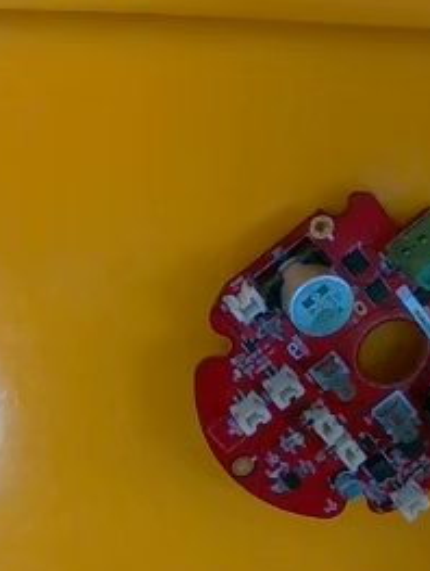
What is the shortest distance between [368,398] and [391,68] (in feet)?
0.286

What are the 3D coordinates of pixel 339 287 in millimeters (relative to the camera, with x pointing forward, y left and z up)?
(203, -29, 0)

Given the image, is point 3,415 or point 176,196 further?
point 3,415

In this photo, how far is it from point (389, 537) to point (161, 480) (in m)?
0.075

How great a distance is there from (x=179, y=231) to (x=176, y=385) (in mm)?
47

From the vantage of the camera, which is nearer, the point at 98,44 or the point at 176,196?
the point at 98,44

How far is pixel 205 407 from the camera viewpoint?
228 mm

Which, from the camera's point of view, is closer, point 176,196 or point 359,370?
point 176,196

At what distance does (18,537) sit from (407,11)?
0.197 m

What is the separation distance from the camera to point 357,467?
0.241m

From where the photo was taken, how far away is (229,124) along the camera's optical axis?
20.4 centimetres

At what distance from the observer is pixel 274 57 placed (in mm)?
198

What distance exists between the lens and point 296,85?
0.202 meters

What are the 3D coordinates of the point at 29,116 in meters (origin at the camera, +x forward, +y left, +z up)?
(0.198, 0.044, 0.040)

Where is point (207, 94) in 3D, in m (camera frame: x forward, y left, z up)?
(0.200, 0.002, 0.045)

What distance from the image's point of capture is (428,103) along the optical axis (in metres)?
0.207

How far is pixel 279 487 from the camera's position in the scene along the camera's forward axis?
0.790ft

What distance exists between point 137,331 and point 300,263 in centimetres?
4.9

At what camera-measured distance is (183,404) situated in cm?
24.3

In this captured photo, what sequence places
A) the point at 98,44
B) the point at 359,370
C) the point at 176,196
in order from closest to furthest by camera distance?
the point at 98,44
the point at 176,196
the point at 359,370

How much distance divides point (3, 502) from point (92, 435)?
1.45 inches

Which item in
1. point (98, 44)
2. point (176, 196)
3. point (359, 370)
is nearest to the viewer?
point (98, 44)

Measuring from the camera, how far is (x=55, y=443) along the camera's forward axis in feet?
0.804
